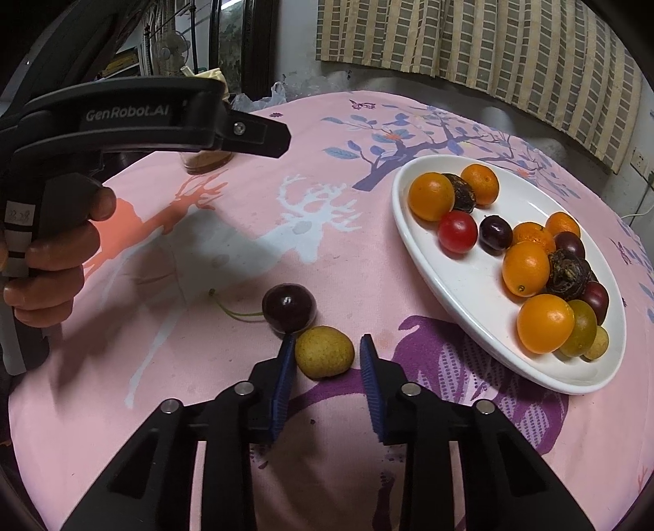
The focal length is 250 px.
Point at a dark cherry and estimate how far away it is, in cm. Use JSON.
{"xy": [289, 308], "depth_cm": 12.1}
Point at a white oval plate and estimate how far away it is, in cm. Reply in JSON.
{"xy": [458, 281], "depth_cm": 15.2}
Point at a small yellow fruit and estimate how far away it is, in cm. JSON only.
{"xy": [325, 350], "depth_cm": 11.0}
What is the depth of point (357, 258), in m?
0.170
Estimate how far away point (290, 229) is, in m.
0.189
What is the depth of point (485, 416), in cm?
6.0
